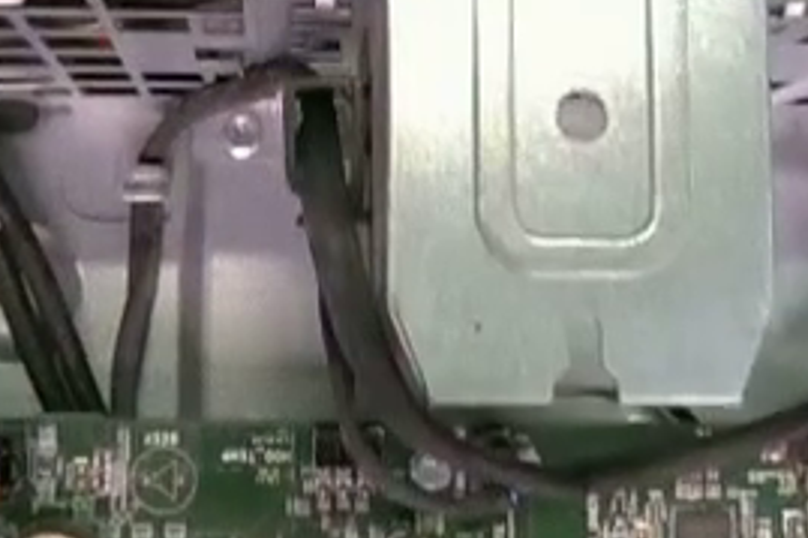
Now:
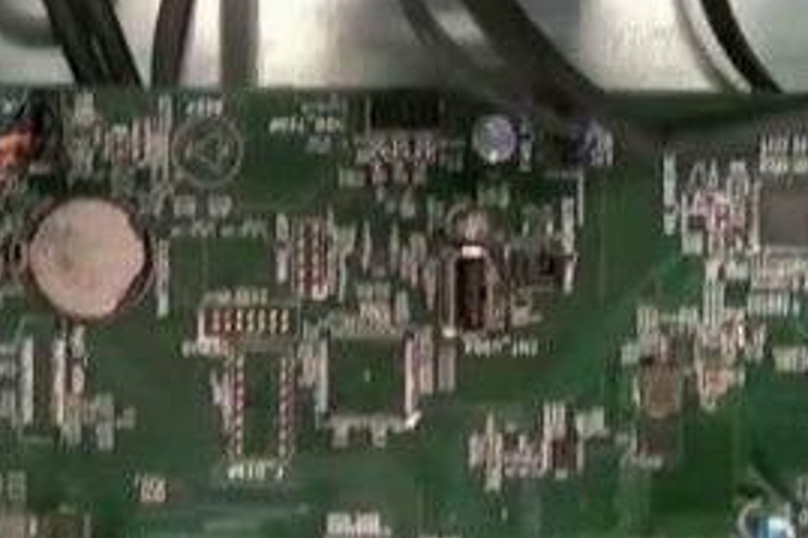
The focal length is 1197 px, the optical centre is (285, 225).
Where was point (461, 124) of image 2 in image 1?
[400, 455]
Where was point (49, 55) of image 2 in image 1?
[12, 368]
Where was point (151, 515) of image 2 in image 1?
out of view
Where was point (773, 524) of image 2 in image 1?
out of view
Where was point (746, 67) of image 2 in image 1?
hidden
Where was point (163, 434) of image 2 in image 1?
out of view
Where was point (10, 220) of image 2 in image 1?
out of view
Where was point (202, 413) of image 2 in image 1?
out of view
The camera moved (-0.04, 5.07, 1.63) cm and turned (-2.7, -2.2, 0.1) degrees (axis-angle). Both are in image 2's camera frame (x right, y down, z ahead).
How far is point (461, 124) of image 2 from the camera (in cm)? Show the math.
Same point in image 1: (400, 455)
Lens distortion: small
Without the rotation = (400, 455) rotated by (2.7, 2.2, -0.1) degrees = (446, 398)
Parallax in y = 398 - 124 = 274 px
Pixels from centre = 398 - 225 = 173 px
Depth = (focal length · move down - pixels from centre · move ahead) / parallax = (1197 · 5.07 - 173 · 1.63) / 274 = (6068.79 - 281.99) / 274 = 5786.8 / 274 = 21.1 cm
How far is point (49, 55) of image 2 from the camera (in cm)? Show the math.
Same point in image 1: (12, 368)
Lens distortion: small
Without the rotation = (12, 368) rotated by (2.7, 2.2, -0.1) degrees = (61, 311)
Parallax in y = 311 - 55 = 256 px
Pixels from centre = 311 - 225 = 86 px
Depth = (focal length · move down - pixels from centre · move ahead) / parallax = (1197 · 5.07 - 86 · 1.63) / 256 = (6068.79 - 140.18) / 256 = 5928.61 / 256 = 23.2 cm
